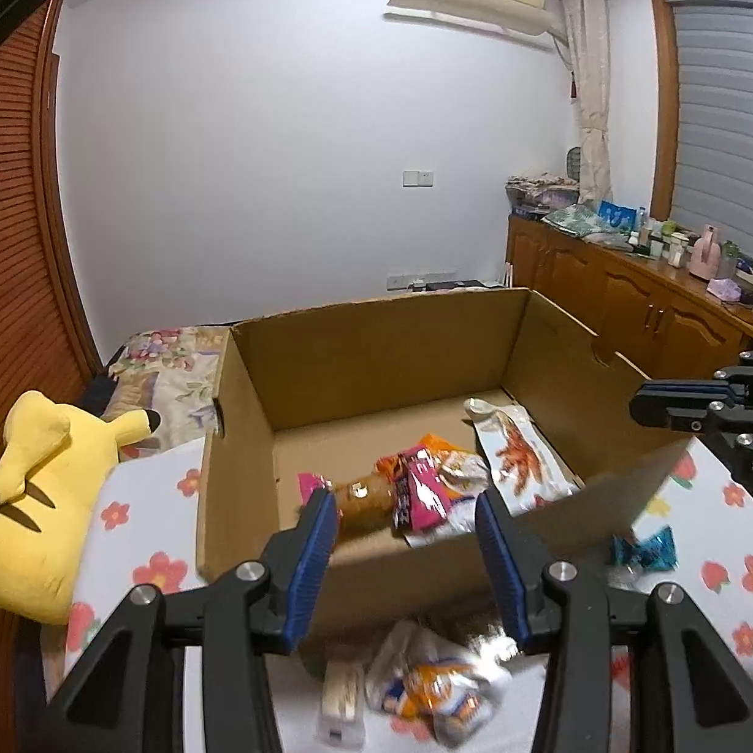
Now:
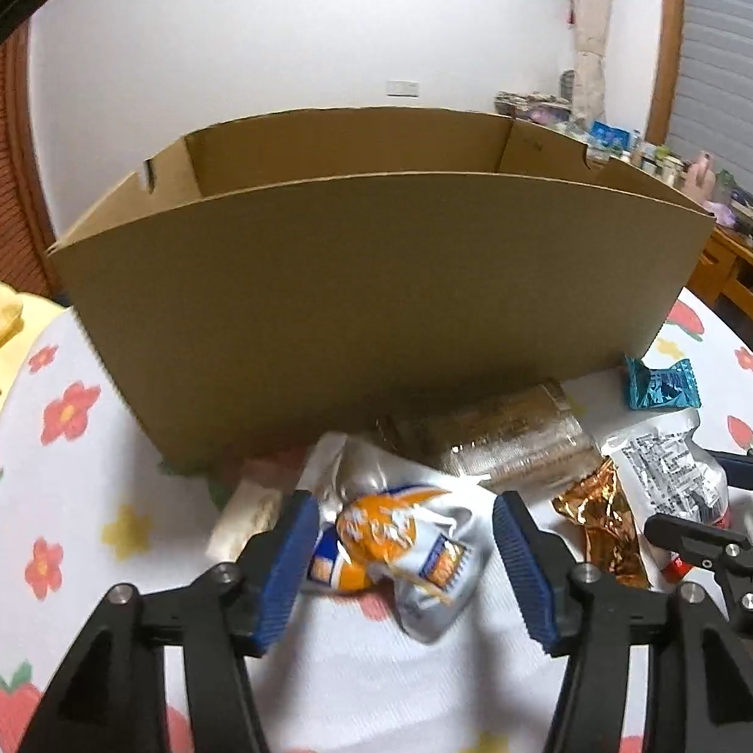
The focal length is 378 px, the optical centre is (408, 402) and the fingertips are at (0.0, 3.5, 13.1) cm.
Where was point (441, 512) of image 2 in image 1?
[468, 678]
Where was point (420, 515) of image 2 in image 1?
[455, 680]
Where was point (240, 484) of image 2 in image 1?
[332, 664]
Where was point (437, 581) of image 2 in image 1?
[460, 719]
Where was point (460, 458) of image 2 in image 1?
[482, 643]
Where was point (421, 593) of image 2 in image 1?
[450, 724]
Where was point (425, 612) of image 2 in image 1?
[451, 735]
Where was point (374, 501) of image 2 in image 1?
[427, 668]
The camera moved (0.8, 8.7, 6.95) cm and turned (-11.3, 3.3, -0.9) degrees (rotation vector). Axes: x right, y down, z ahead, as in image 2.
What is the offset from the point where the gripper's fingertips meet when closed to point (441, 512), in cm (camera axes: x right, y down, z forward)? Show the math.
In image 1: (468, 678)
Lens distortion: too large to triangulate
Depth ≈ 13.3 cm
Right of the camera = (x - centre x) · depth / focal length = (441 - 408) · 13.3 / 378 = 1.2 cm
Down from the camera = (y - centre y) · depth / focal length = (512 - 402) · 13.3 / 378 = 3.9 cm
Offset = (right, down, depth) - fingertips = (1.2, 3.9, 13.3) - (0.0, 3.5, 13.1) = (1.2, 0.4, 0.2) cm
Would the fingertips close on that exact spot? yes
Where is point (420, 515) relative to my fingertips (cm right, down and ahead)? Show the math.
In image 1: (455, 680)
Lens distortion: too large to triangulate
Depth ≈ 13.1 cm
Right of the camera ≈ 0.4 cm
Down from the camera ≈ 4.1 cm
Offset = (right, down, depth) - fingertips = (0.4, 4.1, 13.1) - (0.0, 3.5, 13.1) = (0.4, 0.6, 0.0) cm
Would the fingertips close on that exact spot? yes
